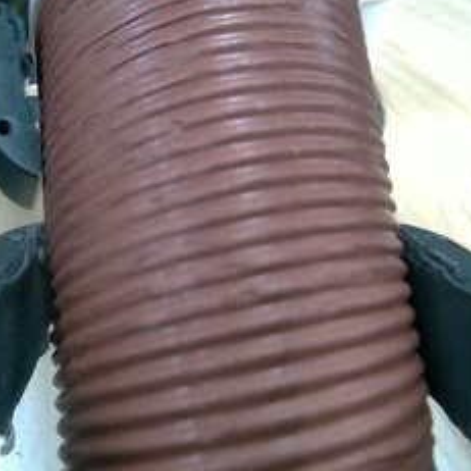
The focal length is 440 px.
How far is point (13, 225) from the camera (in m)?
0.29
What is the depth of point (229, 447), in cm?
5.7
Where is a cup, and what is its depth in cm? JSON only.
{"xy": [217, 235], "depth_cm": 6.3}
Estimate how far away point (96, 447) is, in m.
0.07
